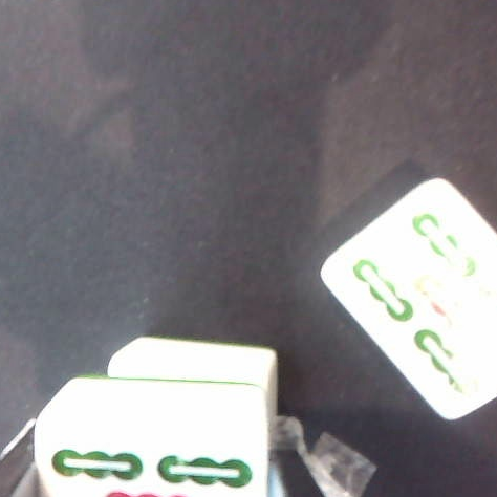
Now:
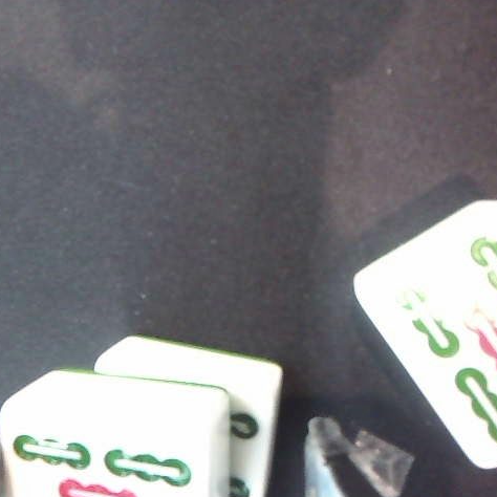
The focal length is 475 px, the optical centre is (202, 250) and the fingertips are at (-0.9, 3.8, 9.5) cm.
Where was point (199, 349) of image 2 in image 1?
[203, 343]
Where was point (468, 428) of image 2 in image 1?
[431, 383]
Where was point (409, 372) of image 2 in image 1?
[374, 338]
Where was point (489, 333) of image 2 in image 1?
[437, 296]
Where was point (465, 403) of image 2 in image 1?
[426, 360]
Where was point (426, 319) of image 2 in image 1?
[382, 289]
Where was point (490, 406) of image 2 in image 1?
[447, 360]
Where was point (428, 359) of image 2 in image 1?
[388, 324]
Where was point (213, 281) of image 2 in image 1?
[204, 280]
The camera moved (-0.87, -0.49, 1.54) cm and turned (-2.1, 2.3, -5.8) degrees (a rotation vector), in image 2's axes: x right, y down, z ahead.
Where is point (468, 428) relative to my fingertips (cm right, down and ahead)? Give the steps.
Match in image 1: (431, 383)
Lens distortion: small
Corrected for the turn = (431, 383) rotated by (2.1, -2.3, 5.8) degrees = (393, 383)
Disparity in x = 393 - 468 = -75 px
Pixels from centre = 393 - 202 = 191 px
Depth = (focal length * move right - pixels from centre * move ahead) / disparity = (475 * (-0.87) - 191 * 1.54) / (-75) = (-413.25 - 294.14) / (-75) = -707.39 / (-75) = 9.4 cm
Right of the camera = (x - centre x) * depth / focal length = (468 - 202) * 9.4 / 475 = 5.3 cm
Down from the camera = (y - centre y) * depth / focal length = (428 - 250) * 9.4 / 475 = 3.5 cm
From the fingertips = (right, down, depth) - fingertips = (5.3, 3.5, 9.4) - (-0.9, 3.8, 9.5) = (6.2, -0.3, -0.1) cm
Would the fingertips close on that exact spot? no
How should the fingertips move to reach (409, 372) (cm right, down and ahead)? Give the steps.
Match in image 1: (374, 338)
Lens distortion: small
Corrected for the turn = (374, 338) rotated by (2.1, -2.3, 5.8) degrees = (343, 335)
Disparity in x = 343 - 409 = -66 px
Pixels from centre = 343 - 202 = 141 px
Depth = (focal length * move right - pixels from centre * move ahead) / disparity = (475 * (-0.87) - 141 * 1.54) / (-66) = (-413.25 - 217.14) / (-66) = -630.39 / (-66) = 9.6 cm
Right of the camera = (x - centre x) * depth / focal length = (409 - 202) * 9.6 / 475 = 4.2 cm
Down from the camera = (y - centre y) * depth / focal length = (372 - 250) * 9.6 / 475 = 2.5 cm
From the fingertips = (right, down, depth) - fingertips = (4.2, 2.5, 9.6) - (-0.9, 3.8, 9.5) = (5.1, -1.3, 0.1) cm
Would the fingertips close on that exact spot? no
